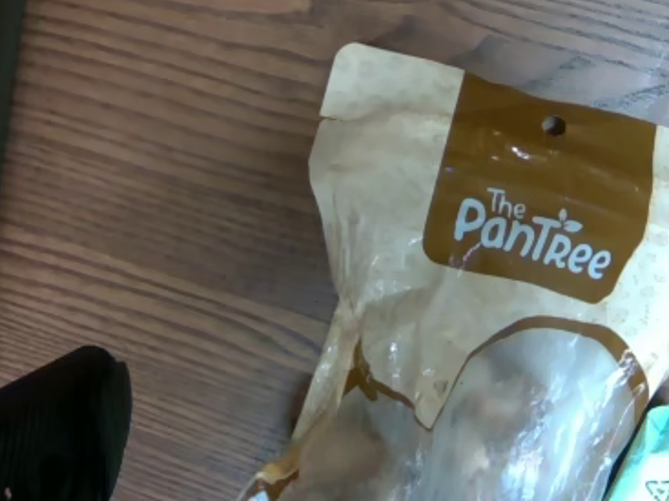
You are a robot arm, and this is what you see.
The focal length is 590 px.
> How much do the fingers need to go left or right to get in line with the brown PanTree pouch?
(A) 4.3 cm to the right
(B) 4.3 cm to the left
A
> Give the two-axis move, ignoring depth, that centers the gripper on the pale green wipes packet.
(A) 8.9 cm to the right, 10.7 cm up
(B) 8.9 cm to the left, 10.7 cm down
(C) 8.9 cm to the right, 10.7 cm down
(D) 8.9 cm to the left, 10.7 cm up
C
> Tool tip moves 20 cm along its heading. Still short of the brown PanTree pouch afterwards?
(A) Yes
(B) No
B
